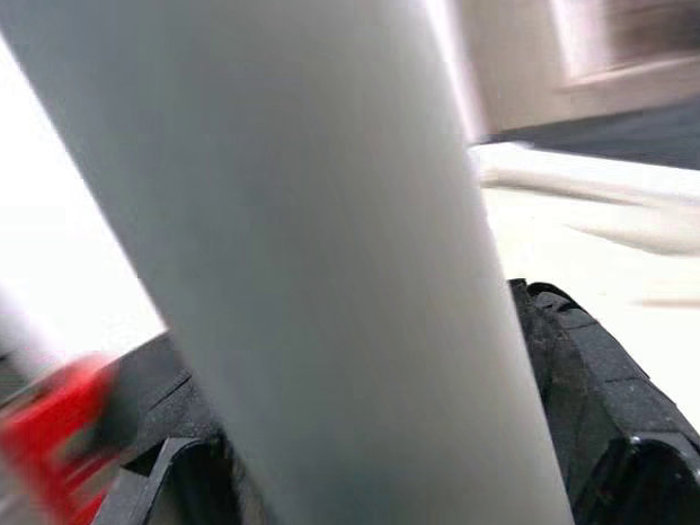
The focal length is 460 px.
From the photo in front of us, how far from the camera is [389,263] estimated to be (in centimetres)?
5.4

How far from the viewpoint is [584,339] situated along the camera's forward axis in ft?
0.227

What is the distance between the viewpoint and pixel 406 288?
55 mm

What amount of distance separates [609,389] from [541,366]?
0.038 ft

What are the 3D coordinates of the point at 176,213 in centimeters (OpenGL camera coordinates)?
(-2.1, 0.6, -5.3)

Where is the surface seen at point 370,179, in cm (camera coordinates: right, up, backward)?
(0.2, 1.0, -5.3)

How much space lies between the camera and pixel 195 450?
63 millimetres

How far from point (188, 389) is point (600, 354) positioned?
63 millimetres

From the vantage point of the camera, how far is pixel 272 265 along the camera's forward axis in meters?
0.053

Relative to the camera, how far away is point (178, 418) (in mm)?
67

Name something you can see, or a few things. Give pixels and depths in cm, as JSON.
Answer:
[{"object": "leg", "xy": [331, 272], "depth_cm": 5.4}]

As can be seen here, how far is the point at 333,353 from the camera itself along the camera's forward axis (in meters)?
0.056

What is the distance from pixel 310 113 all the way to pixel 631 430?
2.20 inches

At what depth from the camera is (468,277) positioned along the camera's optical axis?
0.058m
